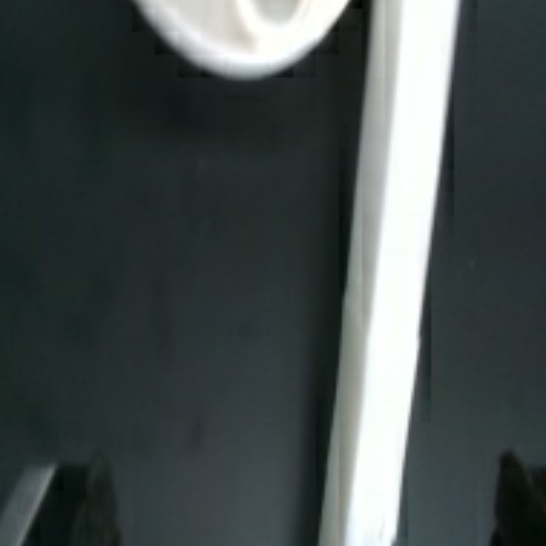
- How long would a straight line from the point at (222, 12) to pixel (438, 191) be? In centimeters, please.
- The real-world distance between the point at (222, 12) and pixel (438, 191) is approximately 10.6 cm.
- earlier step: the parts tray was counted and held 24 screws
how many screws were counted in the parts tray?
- 24 screws
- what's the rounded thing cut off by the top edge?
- a white piece with a curved rim
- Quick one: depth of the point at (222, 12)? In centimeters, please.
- The point at (222, 12) appears at a camera distance of 16.6 cm.
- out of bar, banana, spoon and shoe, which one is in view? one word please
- bar
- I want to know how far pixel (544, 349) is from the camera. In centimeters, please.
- The z-distance from the camera to pixel (544, 349) is 22.6 cm.
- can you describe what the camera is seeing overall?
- it's a blurry close view of a dark, nearly black surface with some pale objects on it. a long white bar runs up the right side, and a rounded white piece is cut off at the top. dark gripper parts poke in at the bottom corners.
